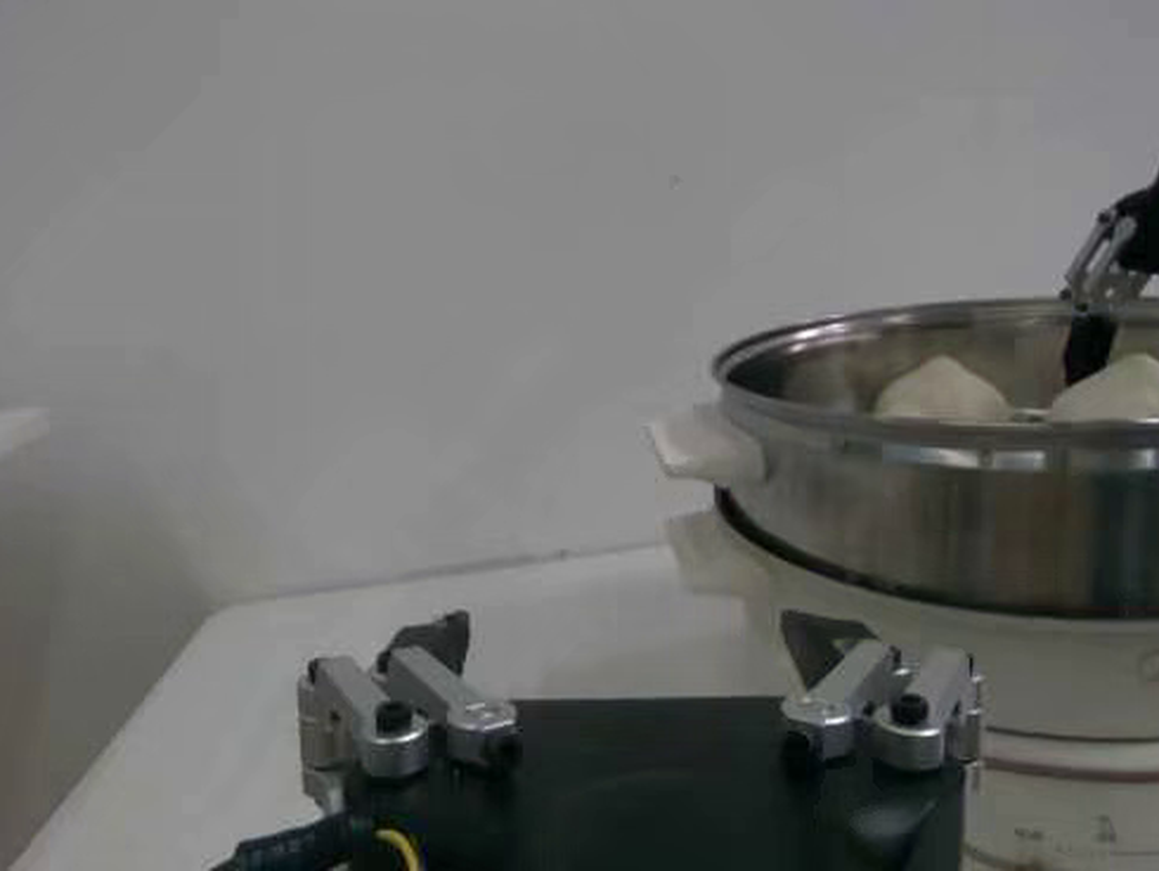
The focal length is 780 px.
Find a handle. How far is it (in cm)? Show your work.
Location: (708, 453)
Opposite edges: (656, 454), (752, 440)
Apparent span = √((752 − 656)² + (454 − 440)²) = 97 px
Physical span ≈ 4.5 cm
Distance from the camera = focal length × physical span ÷ apparent span = 780 × 4.5 ÷ 97 = 36.2 cm
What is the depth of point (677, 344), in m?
0.681
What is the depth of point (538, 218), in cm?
64.0
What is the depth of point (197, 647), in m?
0.634
